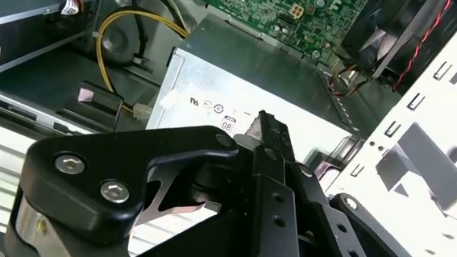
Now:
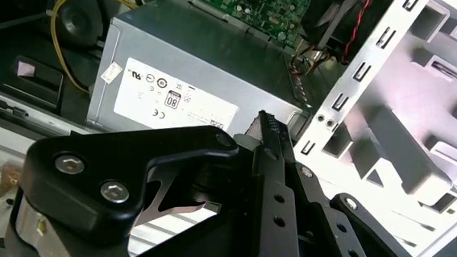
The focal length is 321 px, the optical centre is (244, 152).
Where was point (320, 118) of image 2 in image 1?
[371, 143]
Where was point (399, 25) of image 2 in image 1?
[456, 59]
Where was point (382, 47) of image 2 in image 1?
[438, 80]
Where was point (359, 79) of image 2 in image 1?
[412, 108]
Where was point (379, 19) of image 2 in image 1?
[436, 53]
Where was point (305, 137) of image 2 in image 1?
[355, 161]
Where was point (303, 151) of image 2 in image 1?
[352, 174]
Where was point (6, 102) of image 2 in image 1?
[68, 127]
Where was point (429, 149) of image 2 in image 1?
[454, 162]
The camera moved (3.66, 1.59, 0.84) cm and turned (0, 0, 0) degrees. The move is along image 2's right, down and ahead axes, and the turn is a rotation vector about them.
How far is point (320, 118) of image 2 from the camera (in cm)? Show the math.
Same point in image 1: (371, 143)
Lens distortion: small
Without the rotation = (371, 143) rotated by (0, 0, 0) degrees = (371, 143)
Shift in x = 371 − 320 = 51 px
Pixels from centre = 371 − 244 = 127 px
Depth = (focal length × move right − pixels from centre × move ahead) / shift = (321 × 3.66 − 127 × 0.84) / 51 = (1174.86 − 106.68) / 51 = 1068.18 / 51 = 20.9 cm
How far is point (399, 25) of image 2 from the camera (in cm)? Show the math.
Same point in image 1: (456, 59)
Lens distortion: small
Without the rotation = (456, 59) rotated by (0, 0, 0) degrees = (456, 59)
Shift in x = 456 − 399 = 57 px
Pixels from centre = 456 − 244 = 212 px
Depth = (focal length × move right − pixels from centre × move ahead) / shift = (321 × 3.66 − 212 × 0.84) / 57 = (1174.86 − 178.08) / 57 = 996.78 / 57 = 17.5 cm
